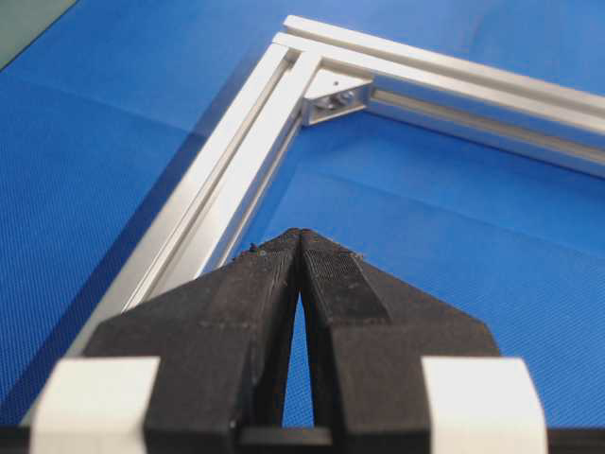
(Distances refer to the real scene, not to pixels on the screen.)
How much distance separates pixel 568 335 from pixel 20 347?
223 mm

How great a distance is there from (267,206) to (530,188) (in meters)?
0.13

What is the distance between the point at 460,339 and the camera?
0.07 m

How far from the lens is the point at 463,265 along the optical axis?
0.890ft

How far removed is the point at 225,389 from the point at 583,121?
0.28 meters

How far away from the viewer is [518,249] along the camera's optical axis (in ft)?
0.91

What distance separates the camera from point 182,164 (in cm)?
30.1

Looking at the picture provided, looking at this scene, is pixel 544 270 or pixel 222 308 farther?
pixel 544 270

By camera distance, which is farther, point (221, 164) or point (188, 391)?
point (221, 164)

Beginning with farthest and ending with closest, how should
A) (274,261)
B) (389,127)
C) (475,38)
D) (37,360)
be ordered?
(475,38)
(389,127)
(37,360)
(274,261)

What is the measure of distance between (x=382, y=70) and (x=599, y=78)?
151 millimetres

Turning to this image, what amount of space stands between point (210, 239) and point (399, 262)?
8.6 cm

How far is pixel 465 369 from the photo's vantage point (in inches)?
2.66

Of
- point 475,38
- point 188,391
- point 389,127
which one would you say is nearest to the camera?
point 188,391

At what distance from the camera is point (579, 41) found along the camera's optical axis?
389 mm

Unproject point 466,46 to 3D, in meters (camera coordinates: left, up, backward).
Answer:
(-0.110, 0.111, -0.377)

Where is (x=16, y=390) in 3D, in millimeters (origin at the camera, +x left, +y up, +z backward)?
(103, -63, -225)

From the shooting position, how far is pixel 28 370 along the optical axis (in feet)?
0.75

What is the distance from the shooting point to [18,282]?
254 mm

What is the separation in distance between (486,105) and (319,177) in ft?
0.30

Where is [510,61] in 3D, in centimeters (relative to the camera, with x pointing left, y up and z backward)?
(-13.5, 9.9, -37.0)

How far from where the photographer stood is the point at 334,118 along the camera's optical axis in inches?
12.93

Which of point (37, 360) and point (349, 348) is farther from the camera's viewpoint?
point (37, 360)
